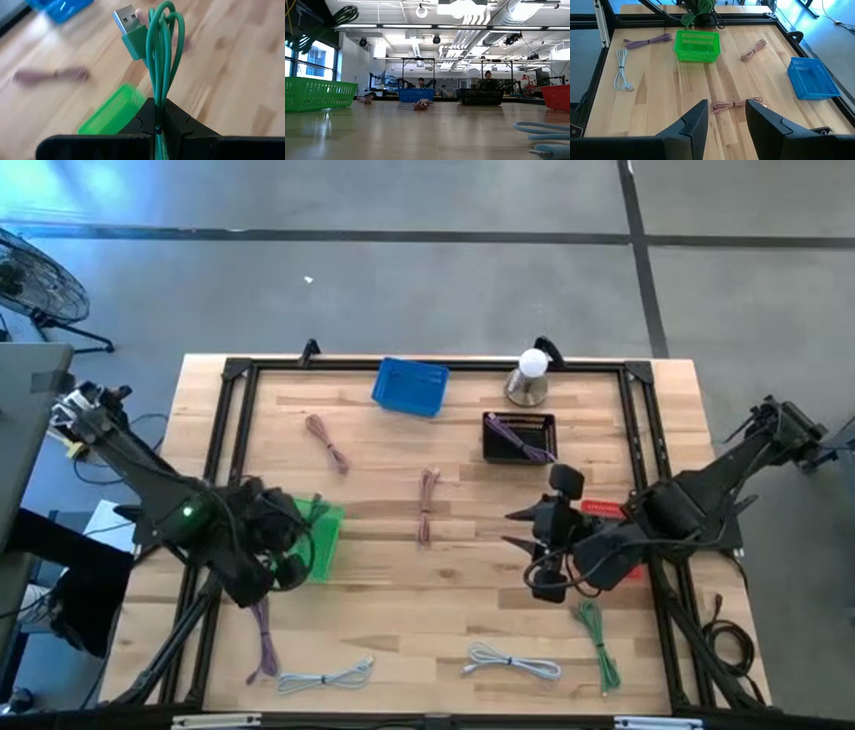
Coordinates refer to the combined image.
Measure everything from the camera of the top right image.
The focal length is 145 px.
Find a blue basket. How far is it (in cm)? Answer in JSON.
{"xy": [812, 84], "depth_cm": 51.3}
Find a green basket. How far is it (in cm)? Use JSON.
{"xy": [696, 45], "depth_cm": 56.2}
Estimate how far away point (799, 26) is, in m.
2.456
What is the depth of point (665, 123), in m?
0.374
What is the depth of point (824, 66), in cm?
50.1
